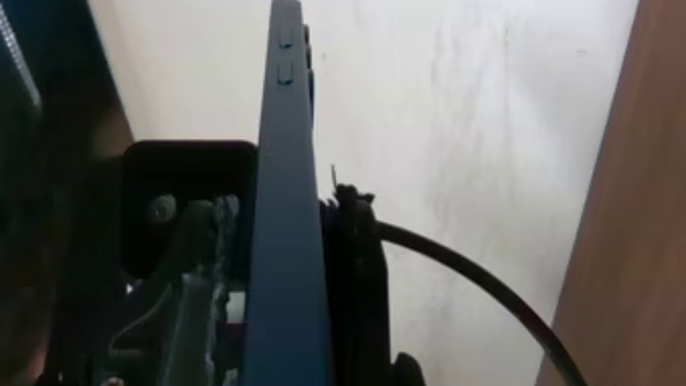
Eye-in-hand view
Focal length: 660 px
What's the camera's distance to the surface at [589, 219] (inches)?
The surface at [589, 219] sits about 24.5 in away.

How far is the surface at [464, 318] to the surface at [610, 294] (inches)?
They're about 6.7 in apart.

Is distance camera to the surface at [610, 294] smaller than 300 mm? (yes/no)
No.

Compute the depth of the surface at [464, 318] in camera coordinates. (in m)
Somewhere near 0.727 m.

